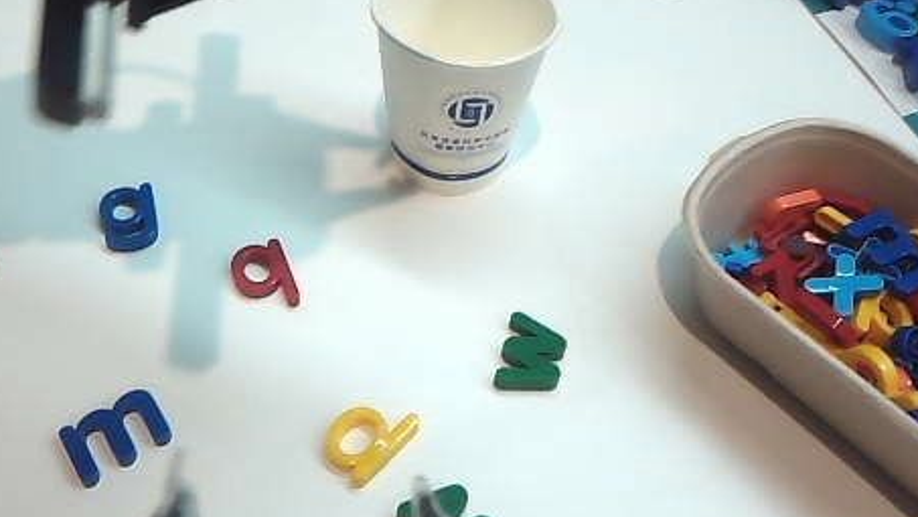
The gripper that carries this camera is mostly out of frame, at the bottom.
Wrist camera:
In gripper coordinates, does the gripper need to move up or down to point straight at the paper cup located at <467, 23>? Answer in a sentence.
In gripper coordinates, the vertical direction toward the paper cup located at <467, 23> is down.
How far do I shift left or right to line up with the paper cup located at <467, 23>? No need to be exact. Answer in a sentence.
I need to move sideways to line up with the paper cup located at <467, 23>, and the move is 4 cm right.
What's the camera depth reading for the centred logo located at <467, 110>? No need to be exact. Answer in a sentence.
From the lens, the centred logo located at <467, 110> is about 36 cm away.
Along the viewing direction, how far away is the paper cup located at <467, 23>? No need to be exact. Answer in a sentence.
The estimated depth of the paper cup located at <467, 23> from the camera is 40 cm.
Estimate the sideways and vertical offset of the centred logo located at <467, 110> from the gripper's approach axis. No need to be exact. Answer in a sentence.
The sideways and vertical offset from the gripper's axis to the centred logo located at <467, 110> is 4 cm right and 10 cm down.
